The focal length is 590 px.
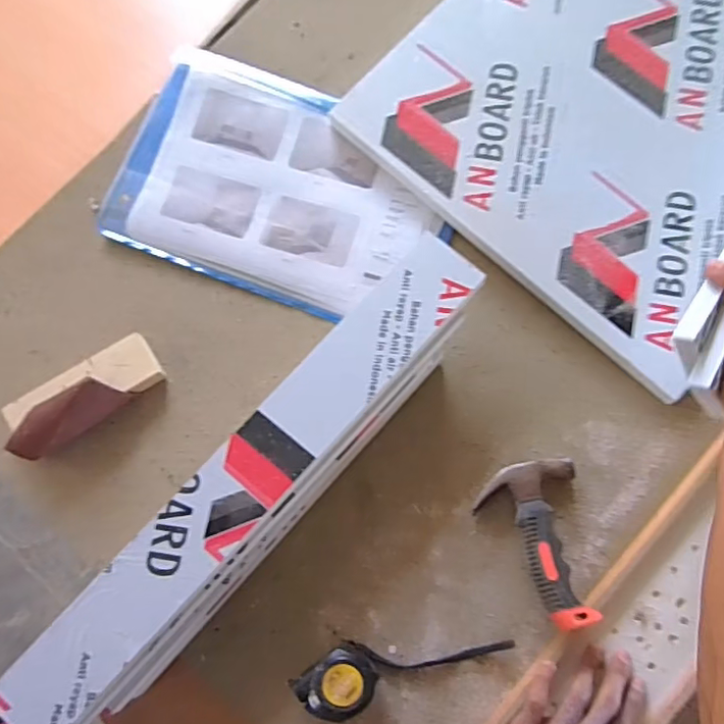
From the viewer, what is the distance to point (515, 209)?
2.073ft

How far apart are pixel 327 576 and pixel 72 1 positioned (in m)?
1.859

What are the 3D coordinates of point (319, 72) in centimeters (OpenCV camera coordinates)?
(-4.4, -31.6, 72.8)

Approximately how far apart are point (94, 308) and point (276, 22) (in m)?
0.378

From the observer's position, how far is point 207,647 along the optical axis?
1.759 feet

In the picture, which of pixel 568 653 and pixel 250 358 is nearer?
pixel 568 653

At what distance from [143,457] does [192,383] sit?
0.290 ft

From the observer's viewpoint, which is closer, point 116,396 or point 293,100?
point 116,396

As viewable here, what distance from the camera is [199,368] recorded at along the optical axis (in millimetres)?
629

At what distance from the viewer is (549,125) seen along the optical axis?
65.5 cm

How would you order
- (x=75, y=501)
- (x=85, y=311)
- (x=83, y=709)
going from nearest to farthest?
(x=83, y=709)
(x=75, y=501)
(x=85, y=311)

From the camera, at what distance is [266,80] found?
2.342ft

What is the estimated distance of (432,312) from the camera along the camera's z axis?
55.0 cm

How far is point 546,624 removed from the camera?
515 mm

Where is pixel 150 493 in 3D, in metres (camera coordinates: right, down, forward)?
(-0.209, 0.133, 0.590)

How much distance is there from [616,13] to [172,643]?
2.581 feet

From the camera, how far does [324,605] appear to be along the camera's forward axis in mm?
540

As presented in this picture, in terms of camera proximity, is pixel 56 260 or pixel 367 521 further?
pixel 56 260

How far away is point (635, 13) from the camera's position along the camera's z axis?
0.690 metres

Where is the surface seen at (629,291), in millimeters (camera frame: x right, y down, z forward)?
(270, -68, 597)

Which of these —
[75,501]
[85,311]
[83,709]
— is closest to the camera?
[83,709]

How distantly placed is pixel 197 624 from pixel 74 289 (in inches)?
14.81

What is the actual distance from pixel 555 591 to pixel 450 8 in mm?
617
